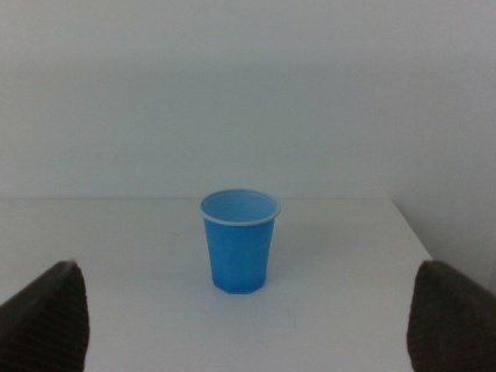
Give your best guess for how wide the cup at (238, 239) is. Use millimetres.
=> 55 mm.
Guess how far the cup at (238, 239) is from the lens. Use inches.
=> 18 in.
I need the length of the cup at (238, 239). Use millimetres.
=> 95 mm.
